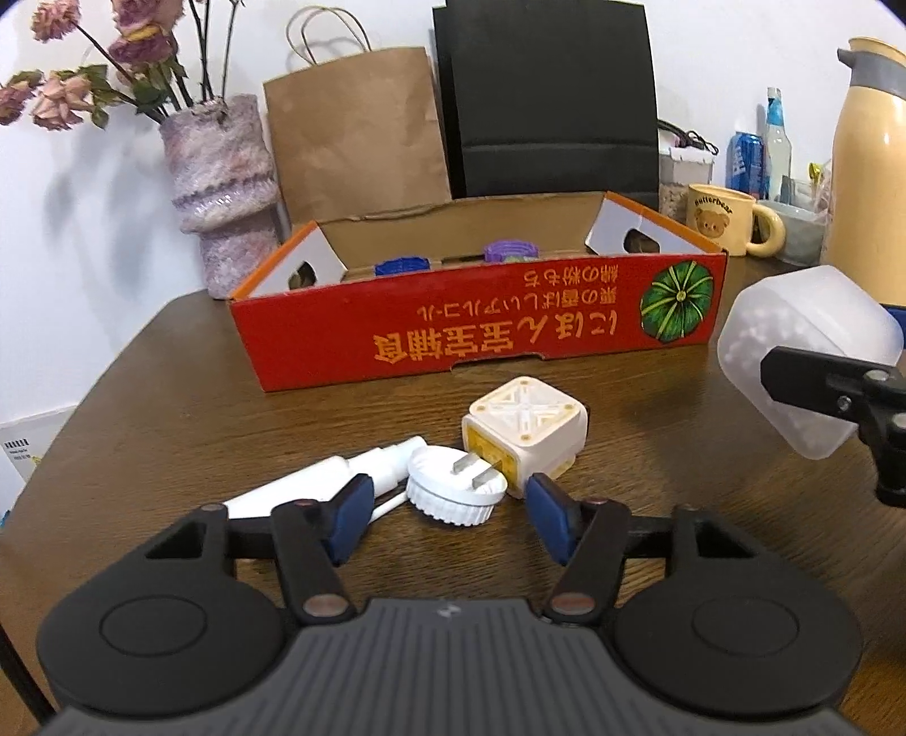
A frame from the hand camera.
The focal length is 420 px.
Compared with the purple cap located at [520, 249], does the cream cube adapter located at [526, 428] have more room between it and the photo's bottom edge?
no
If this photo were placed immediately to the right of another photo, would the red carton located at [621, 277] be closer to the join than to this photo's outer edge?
no
